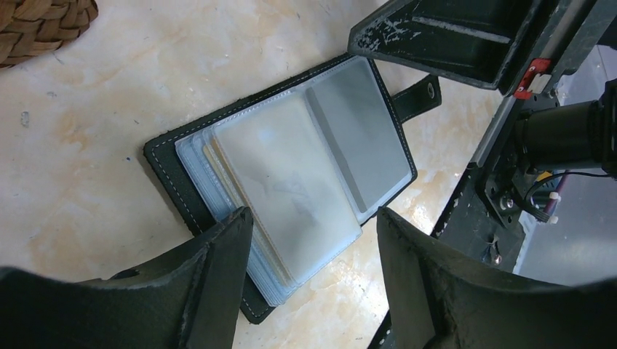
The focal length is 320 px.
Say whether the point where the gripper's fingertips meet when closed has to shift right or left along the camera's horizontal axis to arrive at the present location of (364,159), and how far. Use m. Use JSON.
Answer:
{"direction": "right", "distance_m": 0.033}

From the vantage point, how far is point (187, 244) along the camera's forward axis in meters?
0.098

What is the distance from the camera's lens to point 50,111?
0.402 feet

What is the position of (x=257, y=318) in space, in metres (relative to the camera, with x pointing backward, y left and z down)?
(-0.159, 0.029, 0.073)

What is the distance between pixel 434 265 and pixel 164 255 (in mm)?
74

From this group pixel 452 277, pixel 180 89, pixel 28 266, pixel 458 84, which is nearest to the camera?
pixel 452 277

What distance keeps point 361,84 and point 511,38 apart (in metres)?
0.085

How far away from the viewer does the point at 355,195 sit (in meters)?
0.199

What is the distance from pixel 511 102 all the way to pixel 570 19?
224mm

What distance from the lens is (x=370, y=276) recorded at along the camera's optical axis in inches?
8.47

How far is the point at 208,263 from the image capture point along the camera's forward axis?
8.9cm

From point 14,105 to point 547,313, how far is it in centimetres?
16.9

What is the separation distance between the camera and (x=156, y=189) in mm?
143

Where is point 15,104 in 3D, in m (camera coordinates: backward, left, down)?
(-0.117, 0.112, -0.026)

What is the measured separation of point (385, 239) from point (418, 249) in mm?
38

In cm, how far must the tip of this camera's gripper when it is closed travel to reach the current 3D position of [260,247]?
3.3

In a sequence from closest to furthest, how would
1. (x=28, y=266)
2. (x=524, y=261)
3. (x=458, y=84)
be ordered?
(x=28, y=266) < (x=458, y=84) < (x=524, y=261)

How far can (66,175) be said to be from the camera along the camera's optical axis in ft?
0.408

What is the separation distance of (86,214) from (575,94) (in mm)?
566

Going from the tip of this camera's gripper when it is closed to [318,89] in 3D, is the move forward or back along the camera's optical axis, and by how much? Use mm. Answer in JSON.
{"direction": "forward", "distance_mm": 34}

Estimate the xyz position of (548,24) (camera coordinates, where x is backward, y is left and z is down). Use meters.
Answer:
(-0.129, -0.098, -0.063)

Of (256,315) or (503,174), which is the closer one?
(256,315)

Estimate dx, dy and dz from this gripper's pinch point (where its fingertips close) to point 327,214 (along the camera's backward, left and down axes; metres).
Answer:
(-0.031, -0.008, 0.003)

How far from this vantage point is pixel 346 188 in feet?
0.639

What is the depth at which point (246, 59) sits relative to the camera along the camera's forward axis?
16.9 centimetres

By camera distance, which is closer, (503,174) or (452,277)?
(452,277)

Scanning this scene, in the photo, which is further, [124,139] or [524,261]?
[524,261]
